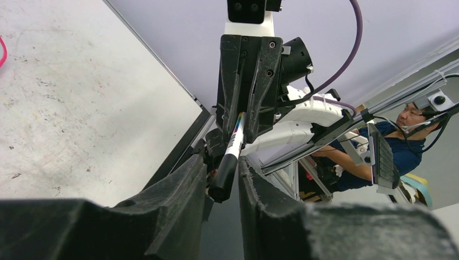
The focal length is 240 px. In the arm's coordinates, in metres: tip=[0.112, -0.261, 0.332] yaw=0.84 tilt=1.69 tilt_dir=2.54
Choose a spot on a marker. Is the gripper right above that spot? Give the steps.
Marker: at (222, 182)
Spot straight below the gripper: below the picture
Error right in the picture ≈ -0.003 m
Error up in the picture ≈ -0.023 m, ignoring height (the point only appears above the landing spot because of the viewpoint)
Picture right, in the arm's axes = (cos(yaw), sin(yaw)) = (cos(0.84), sin(0.84)) = (0.667, 0.745)
Picture up, in the arm's axes = (-sin(yaw), cos(yaw)) = (-0.745, 0.667)
Move = error right × picture right + error up × picture up = -0.003 × (0.667, 0.745) + (-0.023) × (-0.745, 0.667) = (0.015, -0.018) m
Target = tip + move = (0.112, -0.261) + (0.015, -0.018) = (0.127, -0.279) m
Distance to move = √(0.015² + (-0.018)²) = 0.023 m
Lined up (within 0.02 m)? 0.023 ≥ 0.02, so no
